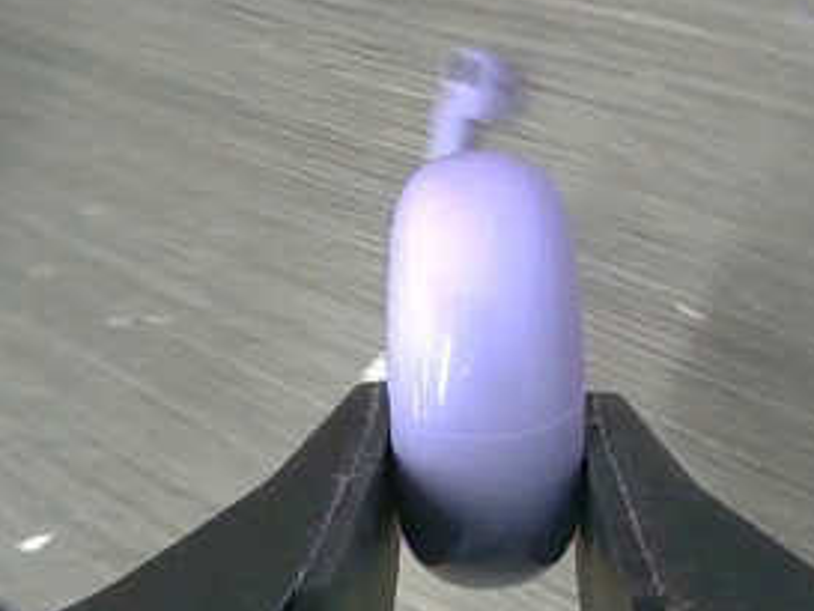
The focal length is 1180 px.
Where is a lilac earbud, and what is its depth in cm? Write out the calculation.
Pixel: (484, 278)
Opposite edges: (486, 153), (486, 585)
Span in pixels = 585 - 153 = 432 px
Real span: about 4.5 cm
Depth = focal length * real span / span in pixels = 1180 * 4.5 / 432 = 12.3 cm
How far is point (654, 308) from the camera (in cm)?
23.3
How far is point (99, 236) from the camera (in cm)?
30.6
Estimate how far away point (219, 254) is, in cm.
28.6
